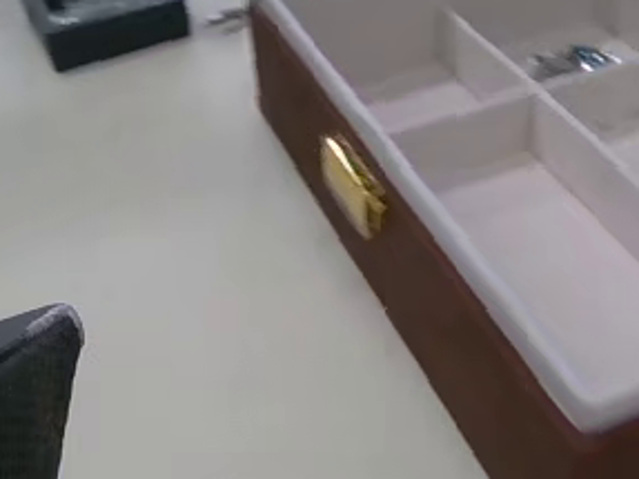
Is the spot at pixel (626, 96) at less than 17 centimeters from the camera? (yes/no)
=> No
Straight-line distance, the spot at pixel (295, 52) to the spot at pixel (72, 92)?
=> 13.7 centimeters
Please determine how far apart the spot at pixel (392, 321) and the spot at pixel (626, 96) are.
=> 13.7 centimeters
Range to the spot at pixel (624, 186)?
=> 28.1 centimeters
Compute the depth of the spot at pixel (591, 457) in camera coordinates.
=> 18.6 centimeters
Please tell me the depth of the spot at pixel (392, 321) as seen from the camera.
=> 27.6 centimeters
